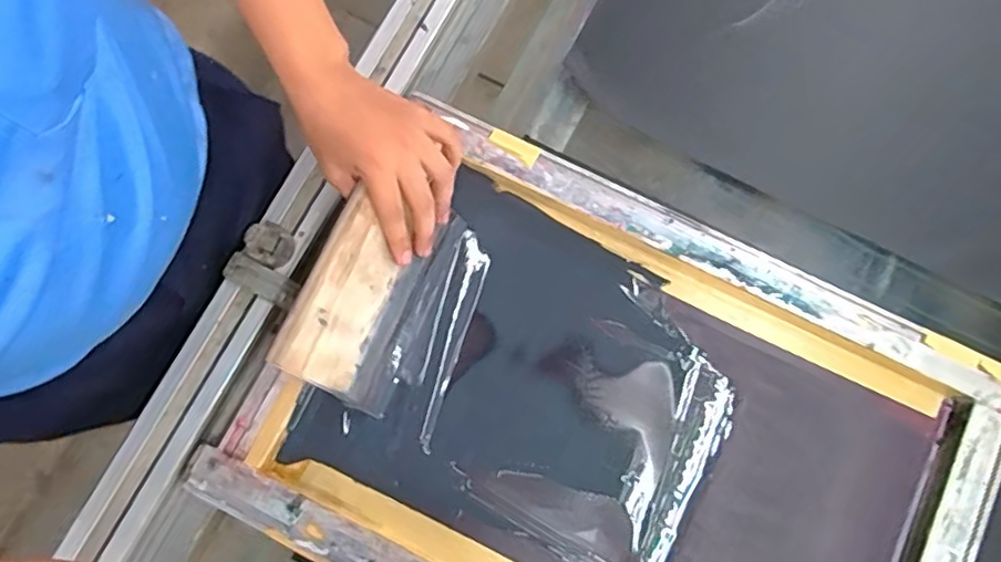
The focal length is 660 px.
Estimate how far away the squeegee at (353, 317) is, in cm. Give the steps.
Opposite edges: (455, 216), (355, 410)
Real size ≈ 17.4 cm
Apparent size = sqrt((455 - 355)^2 + (410 - 216)^2) = 218 px
Depth = focal length * real size / apparent size = 660 * 17.4 / 218 = 52.7 cm
